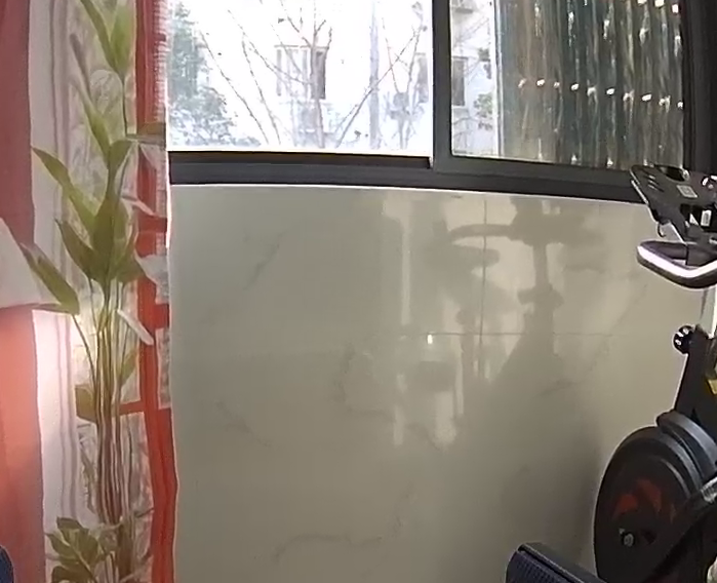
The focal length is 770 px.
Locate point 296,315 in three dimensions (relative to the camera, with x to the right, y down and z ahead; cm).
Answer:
(-12.5, 4.9, 155.6)

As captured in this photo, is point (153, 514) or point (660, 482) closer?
point (153, 514)

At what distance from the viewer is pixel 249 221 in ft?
4.988

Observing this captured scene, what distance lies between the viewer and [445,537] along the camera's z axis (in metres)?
1.670

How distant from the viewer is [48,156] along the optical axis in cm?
101.3

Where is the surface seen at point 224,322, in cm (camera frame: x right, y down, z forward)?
(-26.7, 6.1, 151.5)

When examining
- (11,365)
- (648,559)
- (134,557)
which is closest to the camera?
(11,365)

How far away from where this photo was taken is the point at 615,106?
1886 millimetres

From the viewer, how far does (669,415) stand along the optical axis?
1.408 m

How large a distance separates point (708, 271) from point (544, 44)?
100.4cm

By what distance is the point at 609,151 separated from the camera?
1.880 meters

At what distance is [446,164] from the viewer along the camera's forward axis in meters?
1.709

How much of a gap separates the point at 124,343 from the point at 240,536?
557mm

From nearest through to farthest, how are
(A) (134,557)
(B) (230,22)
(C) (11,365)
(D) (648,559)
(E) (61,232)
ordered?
(C) (11,365), (E) (61,232), (A) (134,557), (D) (648,559), (B) (230,22)

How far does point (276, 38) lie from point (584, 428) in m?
1.125

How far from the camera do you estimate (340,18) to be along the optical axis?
1661 mm

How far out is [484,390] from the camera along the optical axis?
1672 millimetres

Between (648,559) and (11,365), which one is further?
(648,559)

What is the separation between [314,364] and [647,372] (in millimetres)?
812

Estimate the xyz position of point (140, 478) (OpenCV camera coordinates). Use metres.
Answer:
(-0.373, 0.320, 1.253)

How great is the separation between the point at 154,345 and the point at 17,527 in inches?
17.11

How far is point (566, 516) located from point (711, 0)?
4.551ft

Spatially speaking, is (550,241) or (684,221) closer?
(684,221)
